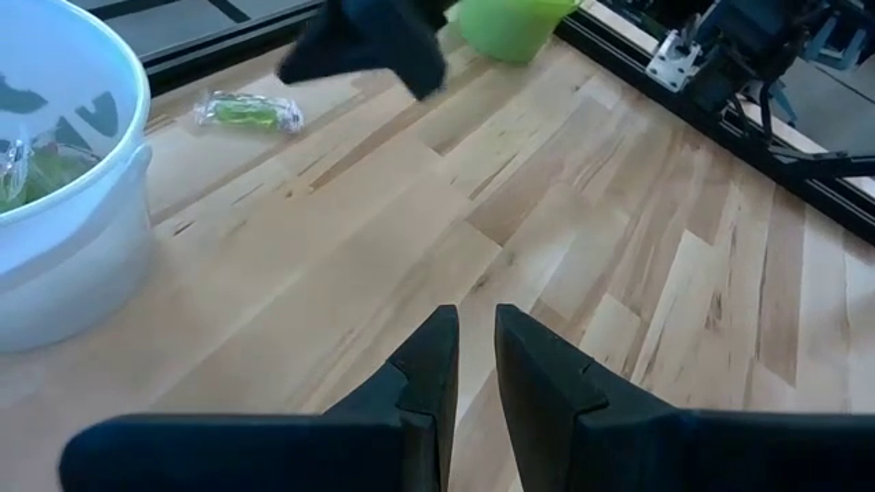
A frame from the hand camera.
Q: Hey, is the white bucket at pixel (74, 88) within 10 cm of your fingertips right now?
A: Nope
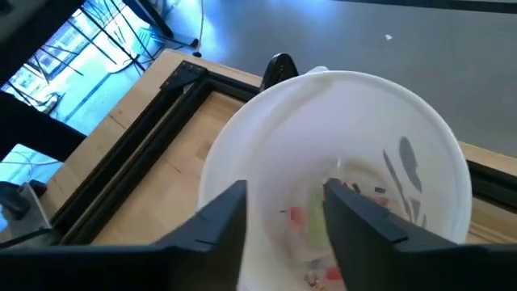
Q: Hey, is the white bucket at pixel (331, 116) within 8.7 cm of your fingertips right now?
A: Nope
